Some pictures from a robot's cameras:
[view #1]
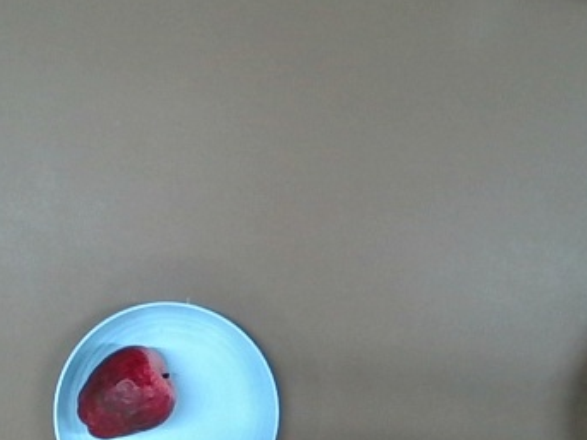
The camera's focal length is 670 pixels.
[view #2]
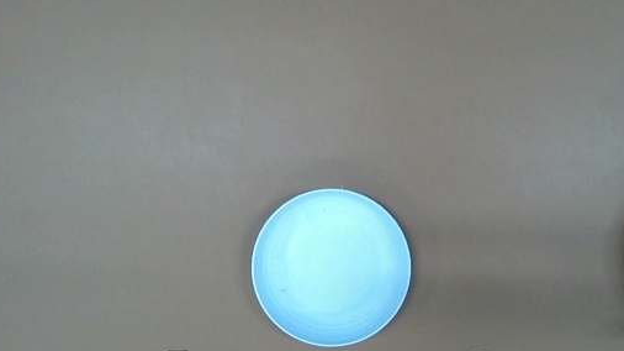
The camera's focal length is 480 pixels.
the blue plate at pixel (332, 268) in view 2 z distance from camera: 61.0 cm
